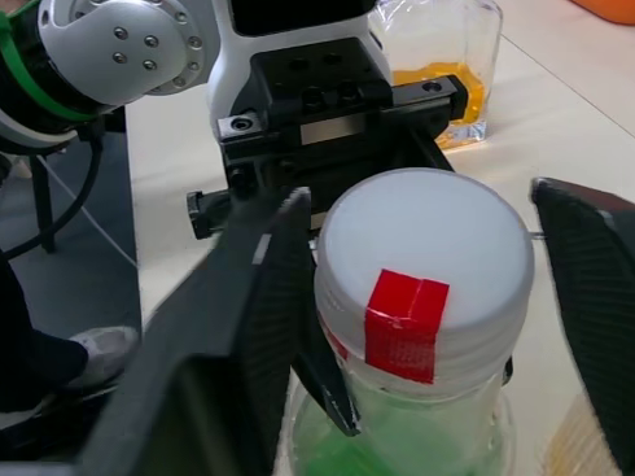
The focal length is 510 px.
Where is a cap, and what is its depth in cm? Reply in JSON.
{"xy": [427, 270], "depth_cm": 8.0}
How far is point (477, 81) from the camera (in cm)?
37.7
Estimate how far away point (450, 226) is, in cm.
8.8
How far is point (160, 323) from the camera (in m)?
0.063
